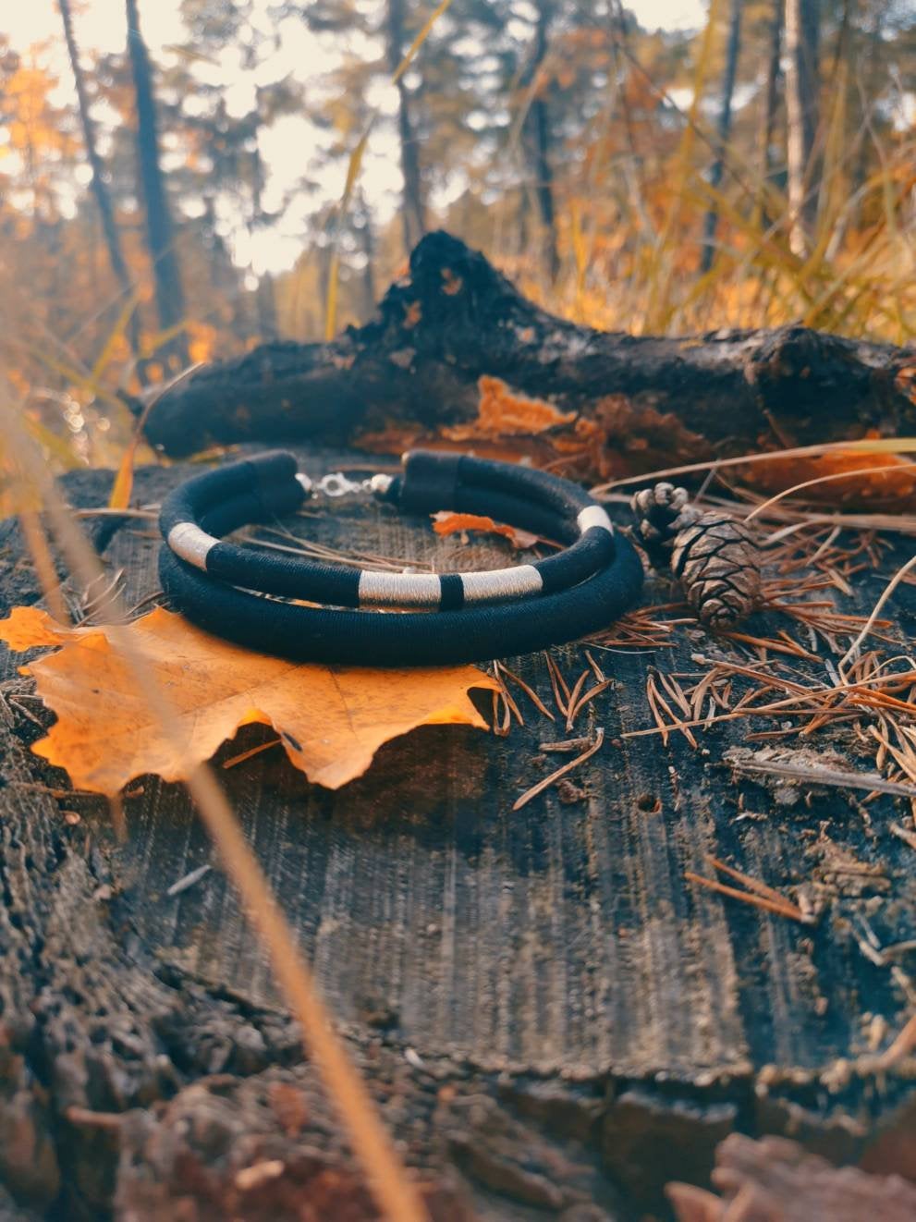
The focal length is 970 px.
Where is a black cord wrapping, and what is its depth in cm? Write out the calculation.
Position in the image: (394, 634)
Edges: (159, 565), (639, 576)
Span in pixels = √((639 - 159)² + (576 - 565)²) = 480 px
True span ≈ 7.9 cm
Depth = focal length · true span / span in pixels = 970 · 7.9 / 480 = 16.0 cm
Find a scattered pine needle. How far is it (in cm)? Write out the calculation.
Position in the image: (751, 894)
Edges: (685, 870), (808, 921)
Span in pixels = √((808 - 685)² + (921 - 870)²) = 133 px
True span ≈ 1.6 cm
Depth = focal length · true span / span in pixels = 970 · 1.6 / 133 = 11.7 cm
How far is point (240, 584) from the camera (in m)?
0.16
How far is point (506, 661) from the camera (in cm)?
15.7
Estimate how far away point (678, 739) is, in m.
0.14
